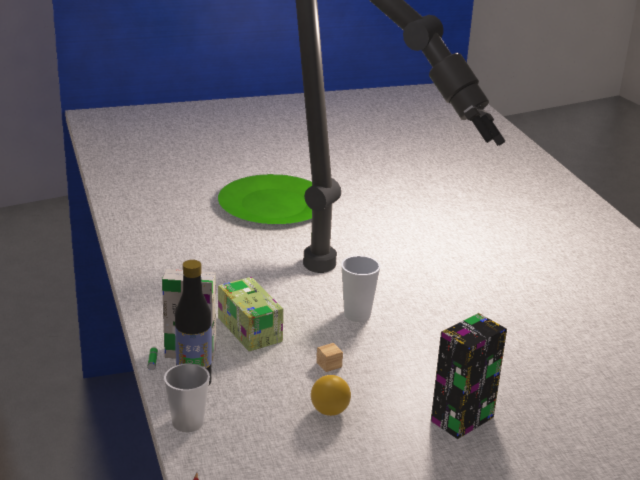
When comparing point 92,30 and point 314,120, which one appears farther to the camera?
point 92,30

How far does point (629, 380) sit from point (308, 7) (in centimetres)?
88.5

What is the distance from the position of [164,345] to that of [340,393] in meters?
0.346

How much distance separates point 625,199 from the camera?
4575mm

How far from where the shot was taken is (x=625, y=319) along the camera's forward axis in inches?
79.99

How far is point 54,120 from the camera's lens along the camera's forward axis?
4208mm

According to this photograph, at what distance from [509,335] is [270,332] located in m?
0.452

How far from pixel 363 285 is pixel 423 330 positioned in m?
0.146

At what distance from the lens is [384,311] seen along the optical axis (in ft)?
6.629

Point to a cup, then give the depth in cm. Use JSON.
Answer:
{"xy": [187, 395], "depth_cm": 163.2}

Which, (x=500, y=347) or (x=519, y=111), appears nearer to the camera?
(x=500, y=347)

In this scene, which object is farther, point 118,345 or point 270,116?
point 118,345

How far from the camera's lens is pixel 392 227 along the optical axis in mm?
2328

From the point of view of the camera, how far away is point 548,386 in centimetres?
182.8

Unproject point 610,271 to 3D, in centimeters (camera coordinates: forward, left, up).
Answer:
(219.5, -60.9, -6.6)

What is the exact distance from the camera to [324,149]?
2032 millimetres

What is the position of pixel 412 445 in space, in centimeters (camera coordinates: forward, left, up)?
(167.3, -14.8, -32.9)

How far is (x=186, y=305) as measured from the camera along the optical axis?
5.595ft

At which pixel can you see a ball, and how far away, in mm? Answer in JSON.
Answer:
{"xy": [330, 395], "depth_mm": 1692}
